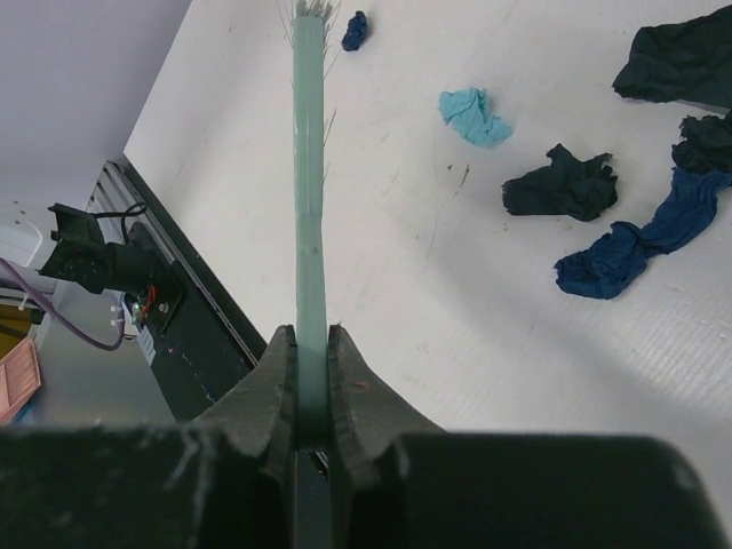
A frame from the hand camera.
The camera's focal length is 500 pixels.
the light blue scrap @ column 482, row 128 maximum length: 4.8 centimetres
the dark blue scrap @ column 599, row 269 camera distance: 28.4 centimetres
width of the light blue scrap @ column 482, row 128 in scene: 3.2 centimetres
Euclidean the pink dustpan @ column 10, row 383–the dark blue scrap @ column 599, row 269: 100.3 centimetres
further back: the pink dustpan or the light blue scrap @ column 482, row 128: the pink dustpan
